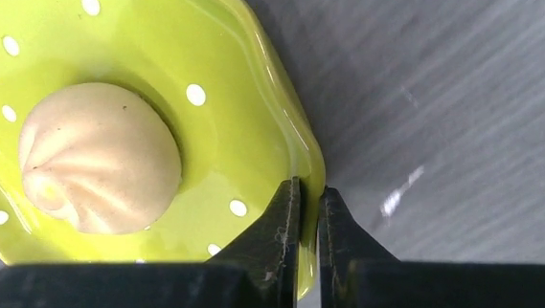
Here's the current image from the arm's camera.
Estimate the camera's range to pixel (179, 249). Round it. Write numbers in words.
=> Eight inches.
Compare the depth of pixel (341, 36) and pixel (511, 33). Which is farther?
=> Pixel (341, 36).
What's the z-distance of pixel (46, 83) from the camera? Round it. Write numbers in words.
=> Seven inches.
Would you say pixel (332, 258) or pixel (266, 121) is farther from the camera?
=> Pixel (266, 121).
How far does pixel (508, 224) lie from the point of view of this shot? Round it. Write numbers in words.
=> Five inches.
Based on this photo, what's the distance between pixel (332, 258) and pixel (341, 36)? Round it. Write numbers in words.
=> Three inches.
